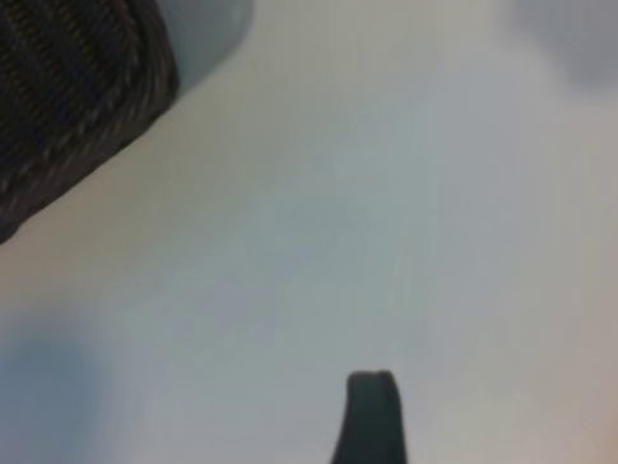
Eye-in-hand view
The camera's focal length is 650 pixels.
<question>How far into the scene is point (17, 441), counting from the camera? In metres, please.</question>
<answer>The camera is 0.411 metres from point (17, 441).</answer>
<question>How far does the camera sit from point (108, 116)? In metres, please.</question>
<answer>Roughly 0.347 metres from the viewpoint.</answer>
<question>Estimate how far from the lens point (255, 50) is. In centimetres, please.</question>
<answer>It's roughly 38.5 centimetres from the lens.</answer>
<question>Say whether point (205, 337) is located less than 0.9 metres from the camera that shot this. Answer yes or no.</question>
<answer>Yes.</answer>
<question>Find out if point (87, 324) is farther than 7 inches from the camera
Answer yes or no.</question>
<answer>Yes.</answer>
